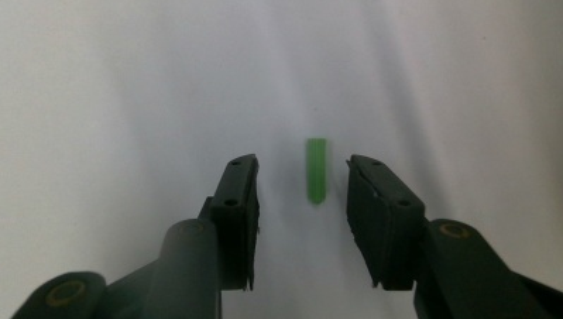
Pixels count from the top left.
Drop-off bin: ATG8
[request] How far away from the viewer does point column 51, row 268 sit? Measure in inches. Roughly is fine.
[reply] ~5 inches
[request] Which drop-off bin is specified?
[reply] The drop-off bin is ATG8.
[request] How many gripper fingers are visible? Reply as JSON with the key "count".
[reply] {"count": 2}
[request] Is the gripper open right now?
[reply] Yes, it's open.
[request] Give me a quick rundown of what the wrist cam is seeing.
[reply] Two dark gripper fingers reach in from the bottom of the frame, open on either side of a small green strip-like piece. Behind it is a plain pale surface with soft shadows and little else in view.
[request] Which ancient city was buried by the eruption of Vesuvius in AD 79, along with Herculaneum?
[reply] Pompeii was buried by that eruption.
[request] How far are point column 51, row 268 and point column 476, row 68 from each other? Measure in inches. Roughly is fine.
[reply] ~8 inches
